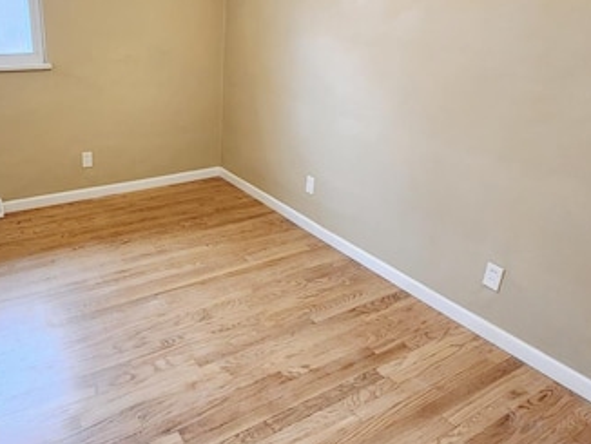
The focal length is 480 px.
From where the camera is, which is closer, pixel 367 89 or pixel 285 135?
pixel 367 89

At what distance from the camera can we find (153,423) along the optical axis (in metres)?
1.71

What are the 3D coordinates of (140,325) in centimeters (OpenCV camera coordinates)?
(-72, 46, 215)

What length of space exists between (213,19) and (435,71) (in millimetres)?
1884

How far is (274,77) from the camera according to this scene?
3.20 m

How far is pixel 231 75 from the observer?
358cm

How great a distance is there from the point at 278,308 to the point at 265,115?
1532 millimetres

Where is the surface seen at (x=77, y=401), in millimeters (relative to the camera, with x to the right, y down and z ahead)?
(-816, 655, 1733)

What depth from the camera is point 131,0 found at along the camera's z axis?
9.74 feet

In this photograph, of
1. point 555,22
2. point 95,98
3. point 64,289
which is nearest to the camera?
point 555,22

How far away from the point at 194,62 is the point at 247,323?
2.12m

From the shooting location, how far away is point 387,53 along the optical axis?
2463mm

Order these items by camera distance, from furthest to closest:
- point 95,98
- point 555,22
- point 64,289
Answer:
point 95,98 → point 64,289 → point 555,22

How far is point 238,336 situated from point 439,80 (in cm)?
148

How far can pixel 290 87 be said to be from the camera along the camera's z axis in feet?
10.2

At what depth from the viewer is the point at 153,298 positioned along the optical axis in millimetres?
2346

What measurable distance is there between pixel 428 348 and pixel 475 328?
280mm

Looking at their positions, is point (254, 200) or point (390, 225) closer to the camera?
point (390, 225)

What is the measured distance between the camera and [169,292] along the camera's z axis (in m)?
2.41

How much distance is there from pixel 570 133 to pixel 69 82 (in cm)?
276

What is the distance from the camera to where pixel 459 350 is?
2.31 metres

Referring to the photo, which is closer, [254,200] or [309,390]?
[309,390]

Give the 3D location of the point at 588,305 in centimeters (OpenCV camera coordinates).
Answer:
(105, 28, 207)
